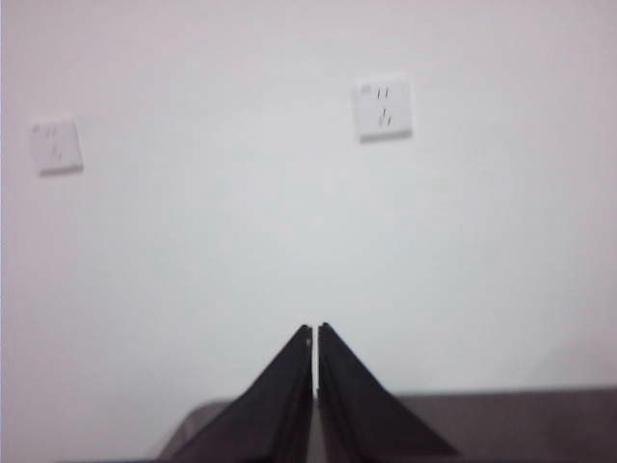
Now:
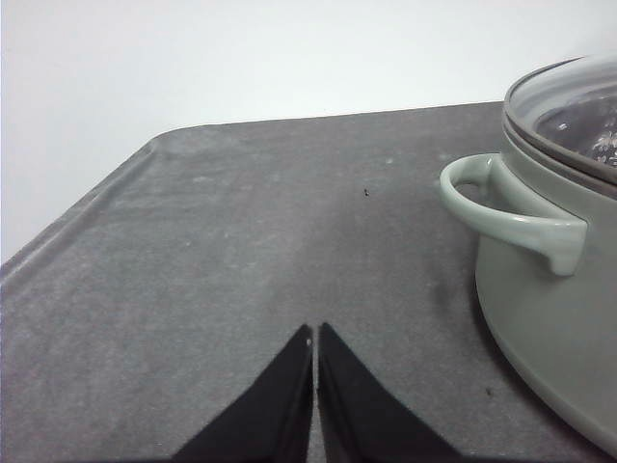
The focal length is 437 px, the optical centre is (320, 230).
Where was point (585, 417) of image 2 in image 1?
out of view
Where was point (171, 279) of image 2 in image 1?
out of view
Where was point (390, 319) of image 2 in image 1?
out of view
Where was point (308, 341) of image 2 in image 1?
on the gripper
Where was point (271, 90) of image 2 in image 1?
hidden
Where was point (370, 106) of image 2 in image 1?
hidden
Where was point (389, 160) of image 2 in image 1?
out of view
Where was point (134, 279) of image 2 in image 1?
out of view
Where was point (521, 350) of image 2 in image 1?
out of view
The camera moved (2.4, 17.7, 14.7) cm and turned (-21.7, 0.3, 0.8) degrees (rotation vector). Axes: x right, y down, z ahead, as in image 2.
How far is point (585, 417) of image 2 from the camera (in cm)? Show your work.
Same point in image 1: out of view, so can't triangulate
Depth by eye ≈ 19.2 cm
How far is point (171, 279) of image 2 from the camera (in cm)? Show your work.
Same point in image 1: out of view, so can't triangulate
Depth by eye ≈ 38.0 cm
